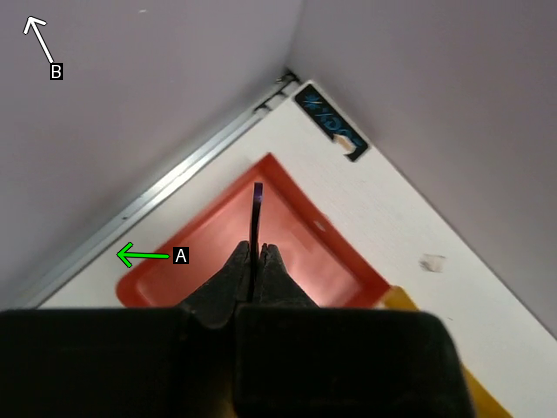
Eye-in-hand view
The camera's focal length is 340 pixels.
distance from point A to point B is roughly 259 millimeters
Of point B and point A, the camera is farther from point A.
